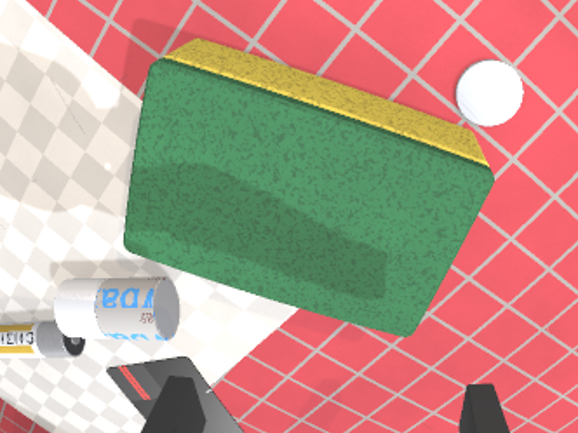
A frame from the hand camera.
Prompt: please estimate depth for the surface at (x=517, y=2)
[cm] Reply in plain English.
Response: The range from the camera to the surface at (x=517, y=2) is 14.0 centimetres.

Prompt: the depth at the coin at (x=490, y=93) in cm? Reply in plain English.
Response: The z-distance from the camera to the coin at (x=490, y=93) is 15.4 centimetres.

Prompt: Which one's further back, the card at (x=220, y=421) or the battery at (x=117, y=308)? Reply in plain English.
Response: Checking the card at (x=220, y=421) against the battery at (x=117, y=308), the farther from the camera turns out to be the card.

